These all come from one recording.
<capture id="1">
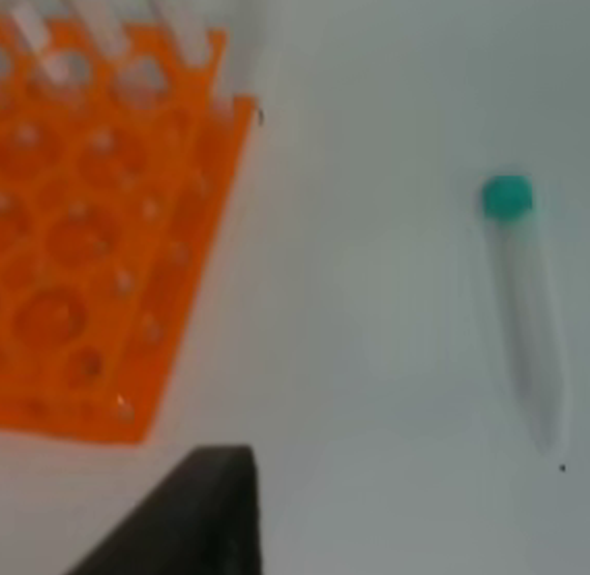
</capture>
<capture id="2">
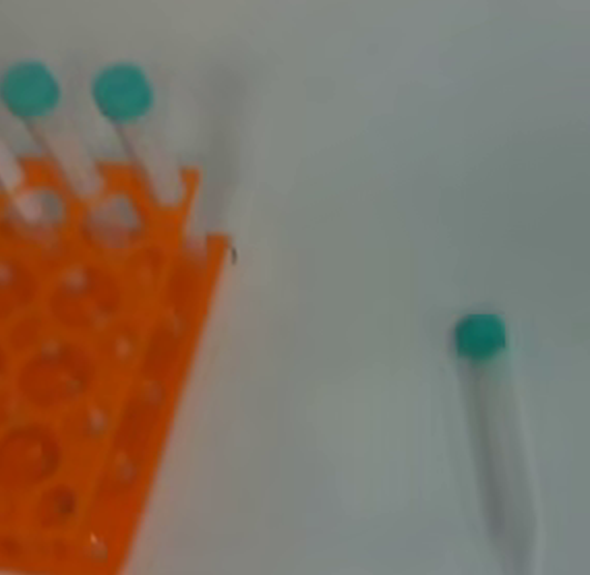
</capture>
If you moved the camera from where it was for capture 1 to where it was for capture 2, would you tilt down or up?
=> up
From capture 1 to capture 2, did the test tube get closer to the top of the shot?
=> no
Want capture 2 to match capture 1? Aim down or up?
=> down
